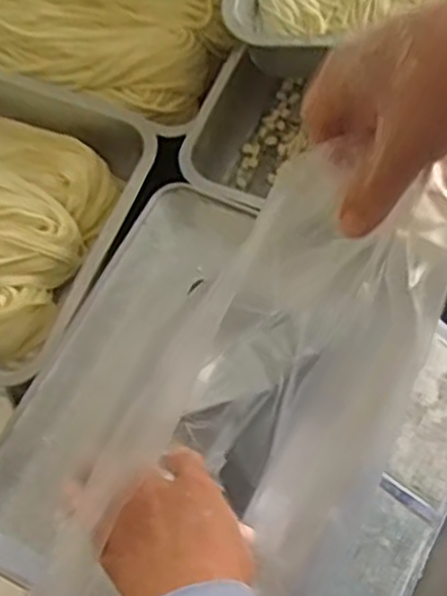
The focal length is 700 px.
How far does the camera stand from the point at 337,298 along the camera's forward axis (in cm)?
40.4

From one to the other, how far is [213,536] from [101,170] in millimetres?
460

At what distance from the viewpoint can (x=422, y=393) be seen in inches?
21.64

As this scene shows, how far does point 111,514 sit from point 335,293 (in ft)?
0.582

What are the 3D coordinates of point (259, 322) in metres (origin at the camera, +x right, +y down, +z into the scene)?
(0.021, 0.016, 0.416)

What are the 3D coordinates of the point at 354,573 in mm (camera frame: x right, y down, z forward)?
(96, 203, 487)

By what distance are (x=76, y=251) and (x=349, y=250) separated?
38.6 centimetres

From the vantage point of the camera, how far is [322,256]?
393 mm

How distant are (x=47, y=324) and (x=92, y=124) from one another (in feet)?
0.647

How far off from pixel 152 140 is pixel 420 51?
44.0 cm

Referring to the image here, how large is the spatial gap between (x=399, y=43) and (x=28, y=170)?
0.508 metres

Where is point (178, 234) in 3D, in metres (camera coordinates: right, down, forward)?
(-0.035, -0.045, 0.599)

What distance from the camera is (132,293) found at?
0.579m

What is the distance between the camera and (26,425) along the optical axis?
0.523 metres

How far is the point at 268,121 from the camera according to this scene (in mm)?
789

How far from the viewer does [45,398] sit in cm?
52.9

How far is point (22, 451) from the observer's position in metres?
0.519

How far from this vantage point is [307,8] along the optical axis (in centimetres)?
70.6
